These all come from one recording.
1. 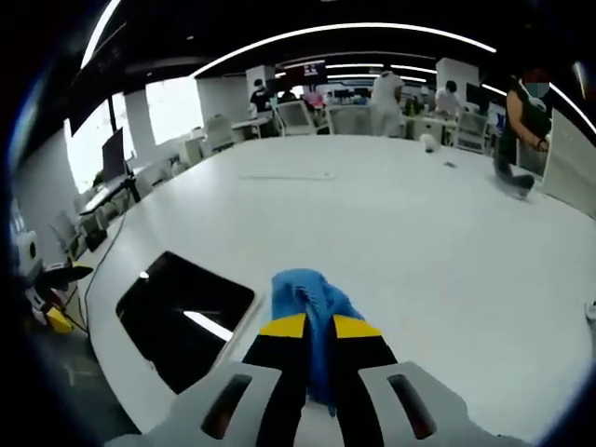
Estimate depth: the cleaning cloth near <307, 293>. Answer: 11.1 centimeters
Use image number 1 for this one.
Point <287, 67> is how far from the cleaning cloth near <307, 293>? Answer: 320.0 centimeters
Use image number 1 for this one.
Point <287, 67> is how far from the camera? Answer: 217.9 centimeters
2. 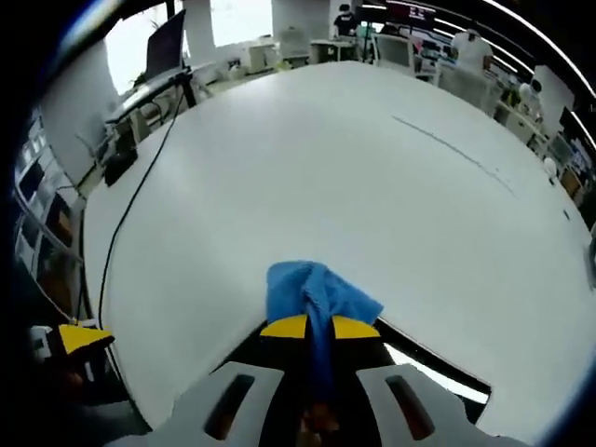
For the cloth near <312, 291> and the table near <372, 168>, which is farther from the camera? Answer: The table
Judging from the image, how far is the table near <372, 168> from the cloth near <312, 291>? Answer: 17.8 centimeters
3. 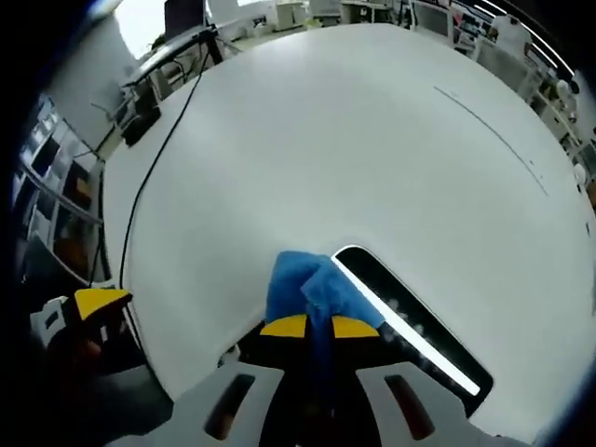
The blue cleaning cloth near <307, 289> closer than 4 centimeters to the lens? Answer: No
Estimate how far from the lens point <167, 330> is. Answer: 13.6 centimeters
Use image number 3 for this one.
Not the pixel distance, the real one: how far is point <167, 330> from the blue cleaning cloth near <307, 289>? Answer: 15.7 centimeters
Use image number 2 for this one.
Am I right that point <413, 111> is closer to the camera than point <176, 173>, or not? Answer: No
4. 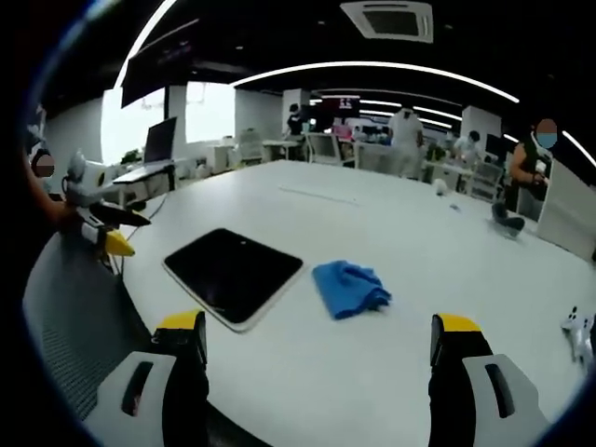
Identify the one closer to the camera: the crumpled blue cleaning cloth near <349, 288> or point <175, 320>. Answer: Point <175, 320>
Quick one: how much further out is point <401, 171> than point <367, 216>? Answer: 149.6 centimeters
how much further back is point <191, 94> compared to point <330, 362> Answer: 322.3 centimeters
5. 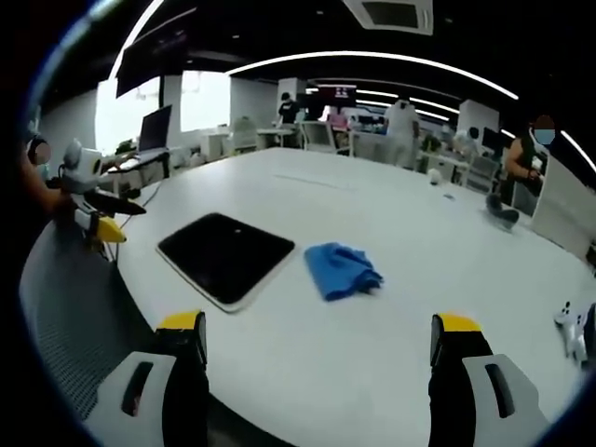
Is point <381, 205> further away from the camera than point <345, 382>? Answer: Yes
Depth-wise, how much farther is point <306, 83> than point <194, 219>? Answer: 502.9 centimeters
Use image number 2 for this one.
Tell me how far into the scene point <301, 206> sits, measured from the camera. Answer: 19.3 centimeters
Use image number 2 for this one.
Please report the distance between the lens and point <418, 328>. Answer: 12.7 centimeters
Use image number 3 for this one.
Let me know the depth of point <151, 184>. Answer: 20.0 centimeters
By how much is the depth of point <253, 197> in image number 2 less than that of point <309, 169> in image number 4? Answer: 86.5 centimeters
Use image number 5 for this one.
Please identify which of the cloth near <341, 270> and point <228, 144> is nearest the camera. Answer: The cloth near <341, 270>
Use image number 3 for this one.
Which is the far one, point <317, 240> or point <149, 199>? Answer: Point <149, 199>
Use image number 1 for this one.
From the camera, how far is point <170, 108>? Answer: 326.2 centimeters
